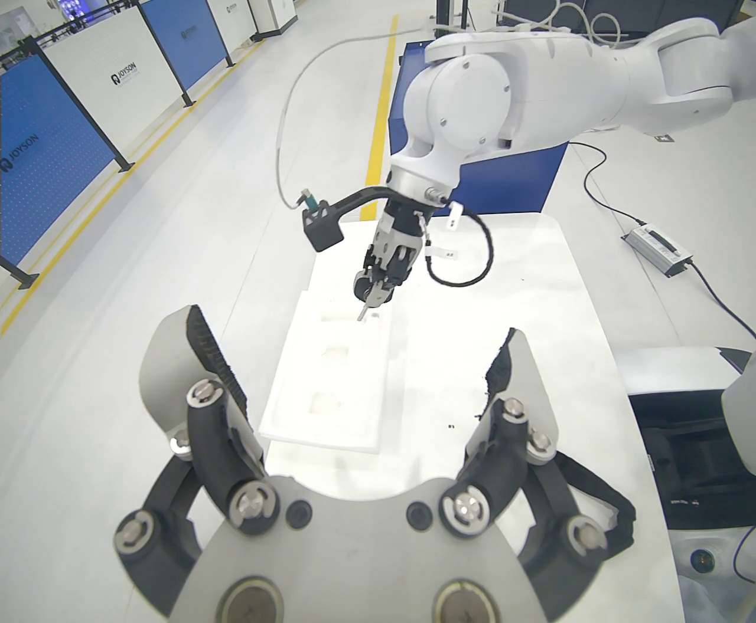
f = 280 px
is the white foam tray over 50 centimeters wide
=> No
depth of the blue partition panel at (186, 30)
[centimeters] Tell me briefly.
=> The blue partition panel at (186, 30) has a depth from the camera of 317.6 centimeters.
